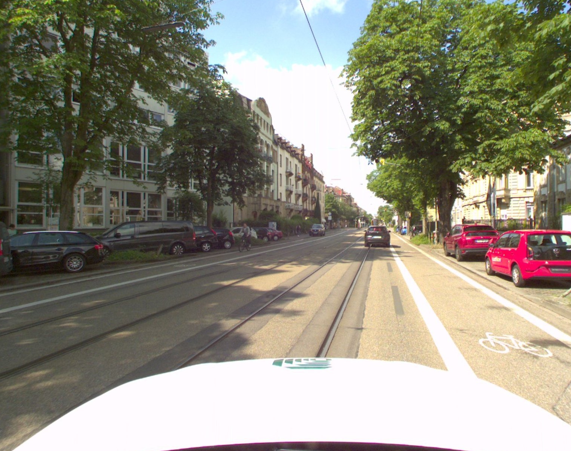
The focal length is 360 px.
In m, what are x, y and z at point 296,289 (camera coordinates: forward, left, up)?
(8.46, -0.28, -1.47)

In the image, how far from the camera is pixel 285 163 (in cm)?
7014

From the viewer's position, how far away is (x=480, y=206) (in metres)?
51.1

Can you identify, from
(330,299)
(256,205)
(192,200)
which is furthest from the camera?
(256,205)

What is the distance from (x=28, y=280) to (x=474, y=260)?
647 inches

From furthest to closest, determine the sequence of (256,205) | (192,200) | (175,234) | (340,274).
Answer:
(256,205)
(192,200)
(175,234)
(340,274)

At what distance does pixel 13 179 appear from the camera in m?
22.0

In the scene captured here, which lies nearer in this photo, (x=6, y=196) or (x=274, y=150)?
(x=6, y=196)

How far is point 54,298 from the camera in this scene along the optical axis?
309 inches

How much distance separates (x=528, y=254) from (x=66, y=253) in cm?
1392

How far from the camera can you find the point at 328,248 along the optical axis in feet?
78.3

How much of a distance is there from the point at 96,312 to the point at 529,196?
46676 mm

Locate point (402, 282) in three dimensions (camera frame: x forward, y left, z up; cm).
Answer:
(943, -307, -147)

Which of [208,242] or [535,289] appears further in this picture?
[208,242]

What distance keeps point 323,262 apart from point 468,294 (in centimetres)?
718

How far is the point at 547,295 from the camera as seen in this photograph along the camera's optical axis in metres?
7.43

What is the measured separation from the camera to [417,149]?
81.1 ft

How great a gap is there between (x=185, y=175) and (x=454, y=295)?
24.4m

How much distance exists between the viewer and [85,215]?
82.3 ft

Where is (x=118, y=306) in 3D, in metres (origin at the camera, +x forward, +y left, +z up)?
(6.95, 3.12, -1.50)

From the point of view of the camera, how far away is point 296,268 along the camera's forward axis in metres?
12.8

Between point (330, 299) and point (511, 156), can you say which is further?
point (511, 156)

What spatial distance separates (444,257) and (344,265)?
6.89m
